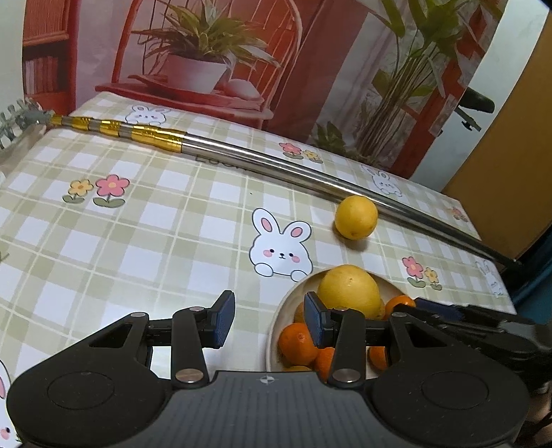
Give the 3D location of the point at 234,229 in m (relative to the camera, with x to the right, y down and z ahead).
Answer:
(-0.044, 0.006, 0.285)

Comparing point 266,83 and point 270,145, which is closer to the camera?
point 270,145

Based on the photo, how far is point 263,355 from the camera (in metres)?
0.20

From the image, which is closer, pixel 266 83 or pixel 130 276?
pixel 130 276

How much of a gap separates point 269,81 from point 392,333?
62.4 centimetres

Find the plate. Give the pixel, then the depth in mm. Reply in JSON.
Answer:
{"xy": [286, 306], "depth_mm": 214}

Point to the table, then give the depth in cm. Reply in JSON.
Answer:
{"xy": [130, 224], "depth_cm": 23.9}

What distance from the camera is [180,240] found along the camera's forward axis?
0.25 meters

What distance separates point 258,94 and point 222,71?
10.6 centimetres

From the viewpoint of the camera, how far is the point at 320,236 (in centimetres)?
32.4

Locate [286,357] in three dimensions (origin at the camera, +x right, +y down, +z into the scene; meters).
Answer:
(0.008, 0.102, 0.186)

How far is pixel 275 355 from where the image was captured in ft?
0.61

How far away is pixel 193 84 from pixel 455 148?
1107 millimetres

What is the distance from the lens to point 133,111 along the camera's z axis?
1.282 feet

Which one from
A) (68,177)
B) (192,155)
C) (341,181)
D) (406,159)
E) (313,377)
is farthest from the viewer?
(406,159)

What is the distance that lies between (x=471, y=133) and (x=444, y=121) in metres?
0.42

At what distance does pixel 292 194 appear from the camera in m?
0.36

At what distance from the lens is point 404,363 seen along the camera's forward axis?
6.0 cm

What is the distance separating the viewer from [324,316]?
10.6 centimetres
